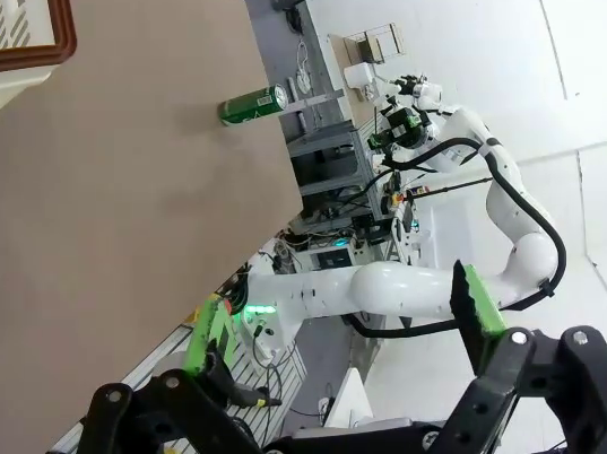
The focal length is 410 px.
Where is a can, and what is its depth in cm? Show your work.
Position in the image: (254, 105)
Edge pixels: (250, 92), (256, 119)
Size in pixels = √((256 - 250)² + (119 - 92)²) = 28 px
Real size ≈ 5.3 cm
Distance = focal length · real size / size in pixels = 410 · 5.3 / 28 = 77.6 cm
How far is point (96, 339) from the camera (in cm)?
43.0
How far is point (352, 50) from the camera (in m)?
2.601
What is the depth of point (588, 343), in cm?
8.5
